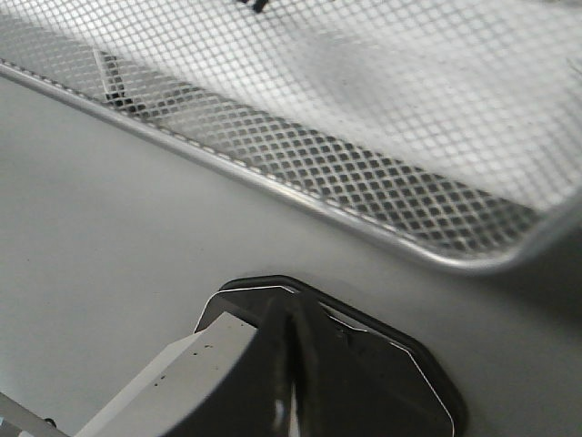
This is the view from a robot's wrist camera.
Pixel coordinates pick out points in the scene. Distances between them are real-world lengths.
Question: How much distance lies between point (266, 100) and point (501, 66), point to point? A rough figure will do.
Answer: approx. 117 mm

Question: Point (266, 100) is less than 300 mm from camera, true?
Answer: yes

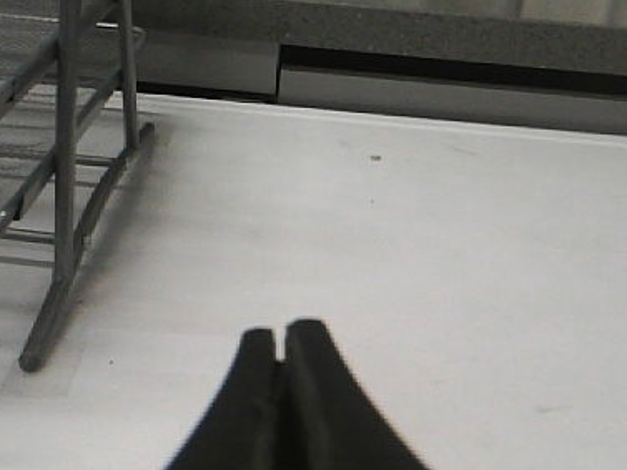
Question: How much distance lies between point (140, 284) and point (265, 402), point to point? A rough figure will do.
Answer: approx. 374 mm

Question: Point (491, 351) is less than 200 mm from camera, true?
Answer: no

